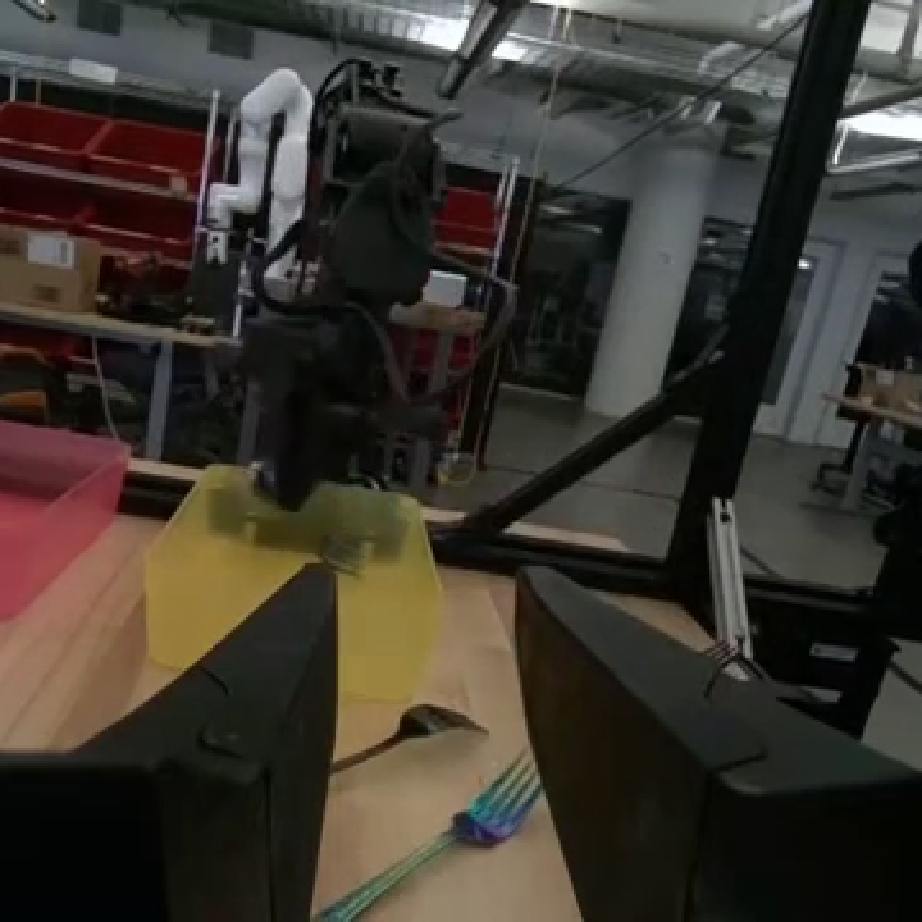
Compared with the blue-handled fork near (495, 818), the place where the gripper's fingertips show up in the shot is higher.
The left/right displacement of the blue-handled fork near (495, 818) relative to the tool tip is 0.051 metres to the right.
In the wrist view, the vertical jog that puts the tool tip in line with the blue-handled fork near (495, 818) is 0.251 metres down.
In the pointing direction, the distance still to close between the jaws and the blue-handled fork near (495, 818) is 0.234 metres.
